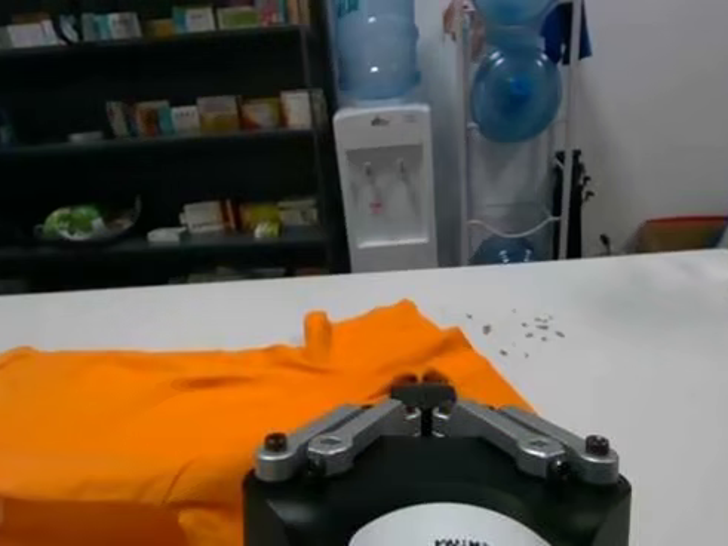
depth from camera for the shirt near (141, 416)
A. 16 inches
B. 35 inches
A

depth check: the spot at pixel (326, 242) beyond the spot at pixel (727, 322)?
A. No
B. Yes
B

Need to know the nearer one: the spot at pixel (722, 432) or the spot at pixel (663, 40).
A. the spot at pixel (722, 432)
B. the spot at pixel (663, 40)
A

